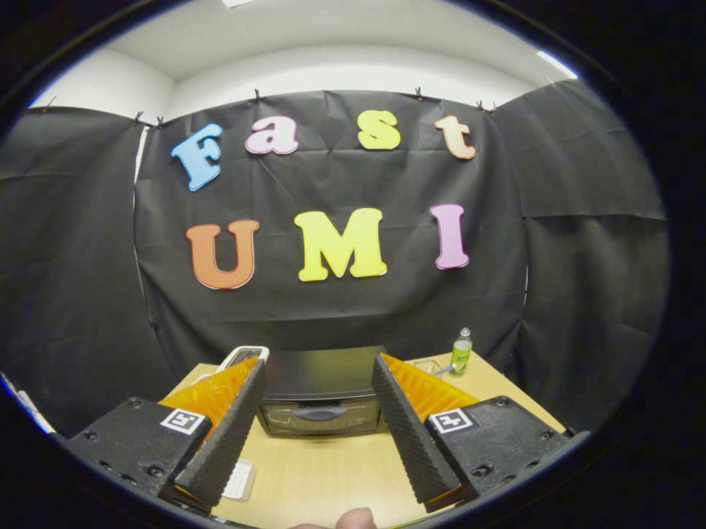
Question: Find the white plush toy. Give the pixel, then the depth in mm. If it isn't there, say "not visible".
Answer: not visible

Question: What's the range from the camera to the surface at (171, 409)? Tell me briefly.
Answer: It's about 53 millimeters away.

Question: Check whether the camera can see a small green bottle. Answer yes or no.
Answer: Yes.

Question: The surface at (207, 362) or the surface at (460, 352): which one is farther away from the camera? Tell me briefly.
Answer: It's the surface at (207, 362).

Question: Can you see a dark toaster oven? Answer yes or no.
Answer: Yes.

